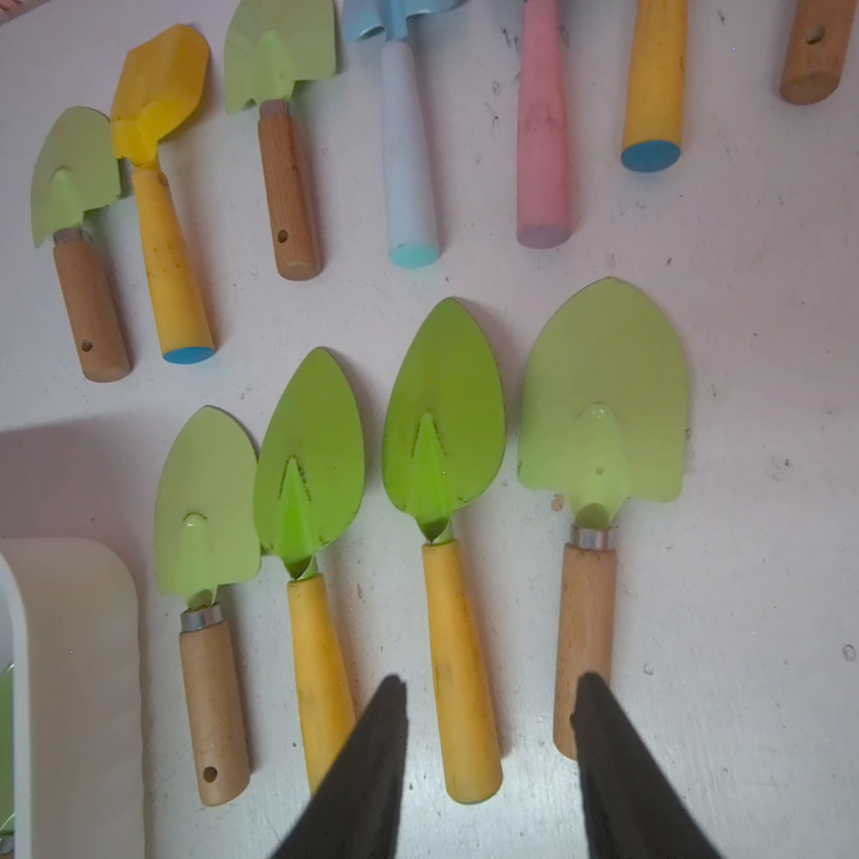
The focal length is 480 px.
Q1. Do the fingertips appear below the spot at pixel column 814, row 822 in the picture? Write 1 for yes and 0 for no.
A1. 0

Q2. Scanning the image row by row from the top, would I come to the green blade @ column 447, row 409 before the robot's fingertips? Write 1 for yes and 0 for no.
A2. 1

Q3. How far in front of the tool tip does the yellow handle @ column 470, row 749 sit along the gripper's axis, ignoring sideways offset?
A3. 64 mm

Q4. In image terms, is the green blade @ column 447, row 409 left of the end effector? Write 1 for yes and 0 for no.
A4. 1

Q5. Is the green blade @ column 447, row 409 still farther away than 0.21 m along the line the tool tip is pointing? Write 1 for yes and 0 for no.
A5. 0

